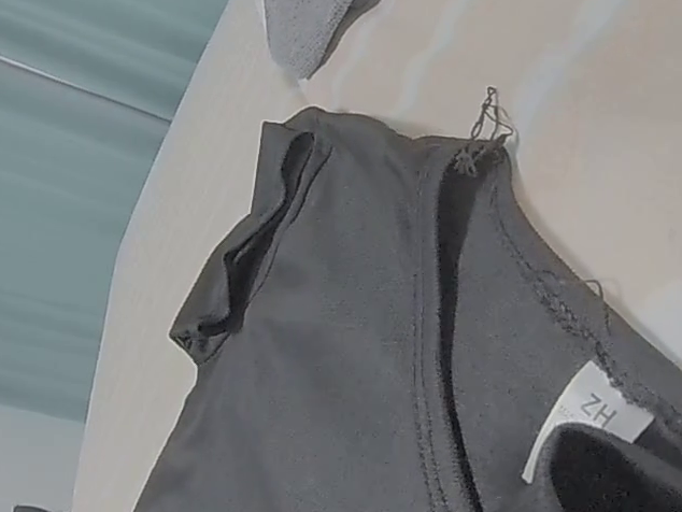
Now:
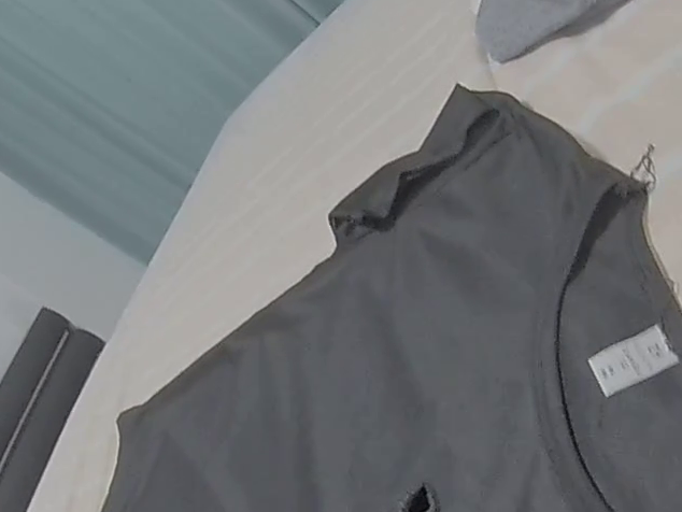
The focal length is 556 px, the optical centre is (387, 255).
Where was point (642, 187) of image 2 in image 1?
[497, 148]
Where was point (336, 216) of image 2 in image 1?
[179, 335]
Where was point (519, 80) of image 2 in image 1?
[326, 86]
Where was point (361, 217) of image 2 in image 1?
[204, 326]
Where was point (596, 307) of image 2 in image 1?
[490, 361]
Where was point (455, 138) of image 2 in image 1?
[275, 187]
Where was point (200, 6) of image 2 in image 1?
[55, 151]
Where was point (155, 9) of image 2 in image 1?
[13, 169]
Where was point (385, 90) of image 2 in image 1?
[217, 164]
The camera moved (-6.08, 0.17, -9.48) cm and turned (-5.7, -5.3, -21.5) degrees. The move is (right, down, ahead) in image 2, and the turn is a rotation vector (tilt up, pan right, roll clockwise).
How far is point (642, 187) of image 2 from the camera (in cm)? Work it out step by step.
In image 1: (497, 148)
Lens distortion: too large to triangulate
Depth by eye ≈ 24.8 cm
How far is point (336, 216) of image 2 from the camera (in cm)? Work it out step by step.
In image 1: (179, 335)
Lens distortion: too large to triangulate
Depth by eye ≈ 44.0 cm
